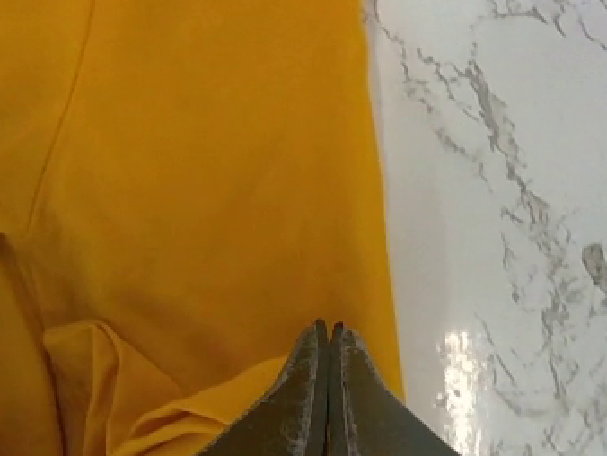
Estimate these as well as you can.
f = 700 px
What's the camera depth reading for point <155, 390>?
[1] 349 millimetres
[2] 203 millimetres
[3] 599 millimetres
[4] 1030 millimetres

2

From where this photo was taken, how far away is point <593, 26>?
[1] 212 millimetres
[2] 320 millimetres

1

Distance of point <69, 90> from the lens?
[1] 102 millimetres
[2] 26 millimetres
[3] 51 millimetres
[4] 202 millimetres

4

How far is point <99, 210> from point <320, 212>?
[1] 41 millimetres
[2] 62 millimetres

2

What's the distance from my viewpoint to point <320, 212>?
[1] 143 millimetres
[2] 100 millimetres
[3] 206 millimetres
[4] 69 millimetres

3

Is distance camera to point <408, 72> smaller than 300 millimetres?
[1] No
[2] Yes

2

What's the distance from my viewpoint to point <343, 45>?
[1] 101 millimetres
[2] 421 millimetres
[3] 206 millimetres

3

